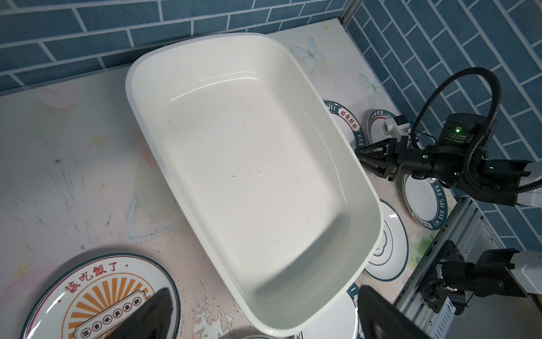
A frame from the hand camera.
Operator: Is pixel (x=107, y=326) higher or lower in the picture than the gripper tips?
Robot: Lower
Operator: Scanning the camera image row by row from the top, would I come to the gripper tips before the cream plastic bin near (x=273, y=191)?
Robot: No
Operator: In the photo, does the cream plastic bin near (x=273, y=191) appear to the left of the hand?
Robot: No
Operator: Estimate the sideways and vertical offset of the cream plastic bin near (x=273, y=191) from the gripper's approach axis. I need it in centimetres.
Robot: 2.5 cm to the right / 10.2 cm down
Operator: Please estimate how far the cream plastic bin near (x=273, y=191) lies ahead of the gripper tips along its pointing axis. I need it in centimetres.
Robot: Roughly 28.9 cm
